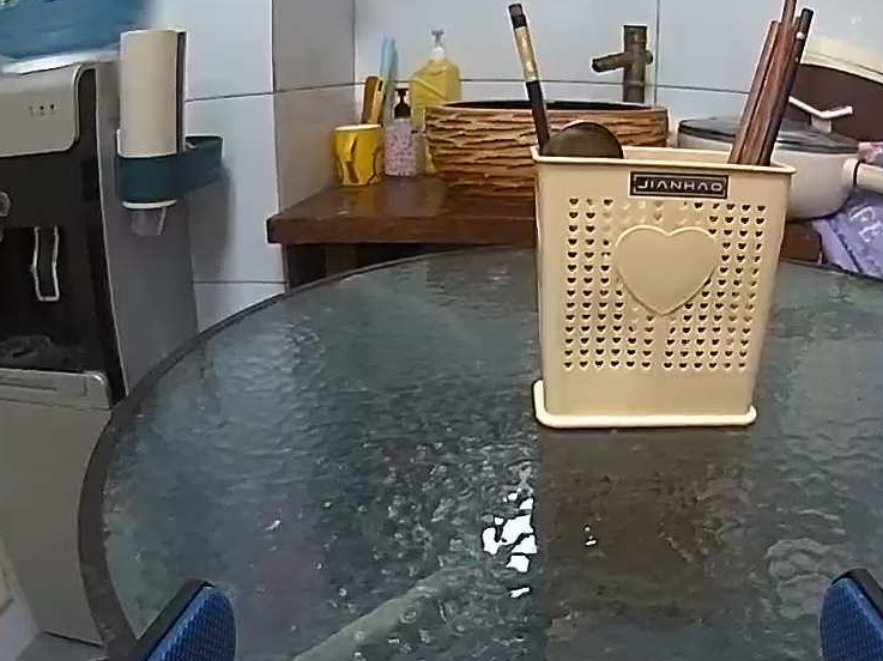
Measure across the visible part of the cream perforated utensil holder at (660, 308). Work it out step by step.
Physical size ~ 13.1 cm
Edge pixels: (538, 287), (772, 287)
Apparent size = 772 - 538 = 234 px
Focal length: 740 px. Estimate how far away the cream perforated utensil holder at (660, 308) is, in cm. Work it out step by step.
Distance = focal length * physical size / apparent size = 740 * 13.1 / 234 = 41.4 cm
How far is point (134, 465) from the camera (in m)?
0.375
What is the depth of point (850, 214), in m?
0.980
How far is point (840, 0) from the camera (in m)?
1.226
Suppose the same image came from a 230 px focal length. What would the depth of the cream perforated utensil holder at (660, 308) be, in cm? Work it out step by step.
Distance = focal length * physical size / apparent size = 230 * 13.1 / 234 = 12.9 cm
